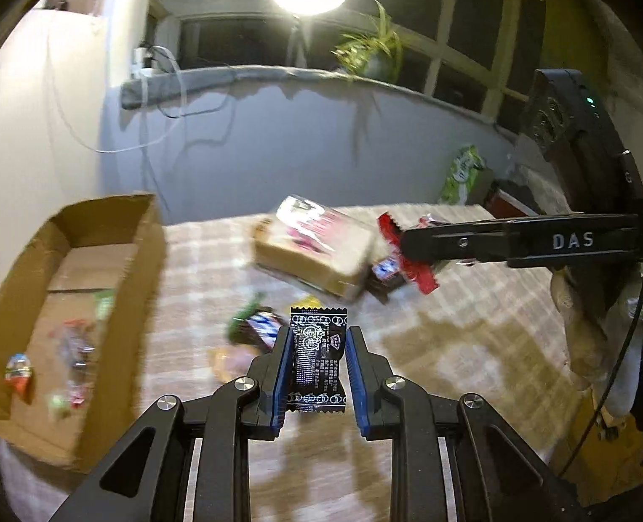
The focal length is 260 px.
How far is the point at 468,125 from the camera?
2.565 ft

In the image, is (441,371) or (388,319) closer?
(441,371)

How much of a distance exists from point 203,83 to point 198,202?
0.342 meters

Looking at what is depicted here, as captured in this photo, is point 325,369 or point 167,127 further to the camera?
point 167,127

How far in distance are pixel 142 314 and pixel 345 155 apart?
2.317 ft

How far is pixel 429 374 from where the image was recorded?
0.620 feet

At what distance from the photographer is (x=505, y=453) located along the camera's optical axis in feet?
0.137

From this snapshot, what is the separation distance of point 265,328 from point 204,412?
11.4cm

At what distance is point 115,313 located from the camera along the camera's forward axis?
0.411 ft

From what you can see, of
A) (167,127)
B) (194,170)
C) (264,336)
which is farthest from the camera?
(194,170)

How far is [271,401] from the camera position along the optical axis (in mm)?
72

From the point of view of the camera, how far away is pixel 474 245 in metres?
0.112

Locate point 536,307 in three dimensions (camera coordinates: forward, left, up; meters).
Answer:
(0.269, -0.304, -0.063)

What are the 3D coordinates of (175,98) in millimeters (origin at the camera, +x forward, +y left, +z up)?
(462, 351, 397)

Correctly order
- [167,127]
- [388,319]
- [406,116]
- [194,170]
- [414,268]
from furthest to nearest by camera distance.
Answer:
[406,116]
[194,170]
[167,127]
[388,319]
[414,268]

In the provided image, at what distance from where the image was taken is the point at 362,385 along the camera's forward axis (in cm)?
7.9

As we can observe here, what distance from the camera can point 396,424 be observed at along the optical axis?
0.063m

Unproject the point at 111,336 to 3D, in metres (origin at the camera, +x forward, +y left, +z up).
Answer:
(0.117, 0.131, -0.046)

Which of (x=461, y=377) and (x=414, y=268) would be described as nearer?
(x=414, y=268)

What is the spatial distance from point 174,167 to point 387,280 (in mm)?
631

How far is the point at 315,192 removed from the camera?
793 mm

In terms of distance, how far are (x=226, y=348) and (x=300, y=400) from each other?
3.74 inches

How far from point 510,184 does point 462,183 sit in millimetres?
441
